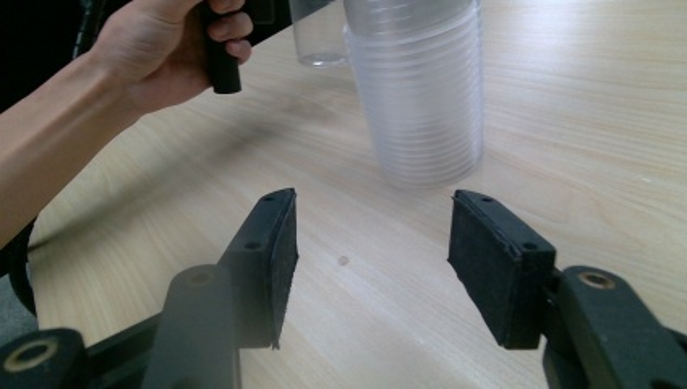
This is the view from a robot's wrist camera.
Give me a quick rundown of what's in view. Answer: An open black gripper is over a pale table, with a stack of clear cups in front of it and another clear container behind. At the upper left, a person's hand is holding a black handle-like object.
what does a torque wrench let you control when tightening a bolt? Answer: The torque applied
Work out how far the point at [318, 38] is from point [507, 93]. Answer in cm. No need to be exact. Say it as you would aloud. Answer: Fifteen centimetres.
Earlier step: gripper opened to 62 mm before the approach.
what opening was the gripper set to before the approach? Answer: 62 mm
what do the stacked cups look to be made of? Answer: Clear plastic
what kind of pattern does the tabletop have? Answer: Light wood grain
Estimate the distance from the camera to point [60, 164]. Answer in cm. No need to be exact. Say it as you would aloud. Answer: Twenty-four centimetres.
